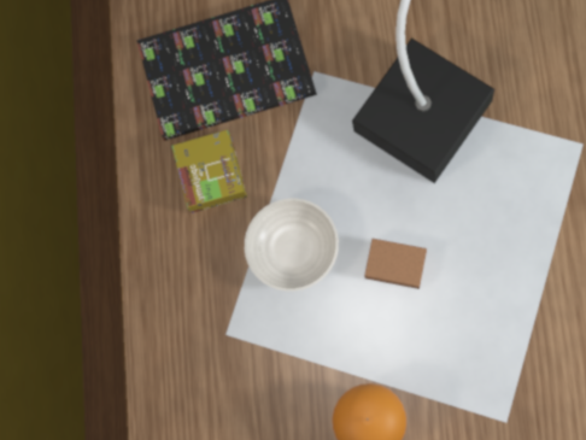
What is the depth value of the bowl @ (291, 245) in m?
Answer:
Its depth is about 1.25m.
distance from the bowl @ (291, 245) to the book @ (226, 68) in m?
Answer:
Straight line: 0.24m.
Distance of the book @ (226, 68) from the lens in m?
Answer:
About 1.30m from the camera.
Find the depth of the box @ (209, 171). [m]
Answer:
That's 1.25m.
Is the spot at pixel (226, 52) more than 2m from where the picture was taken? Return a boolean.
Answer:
False
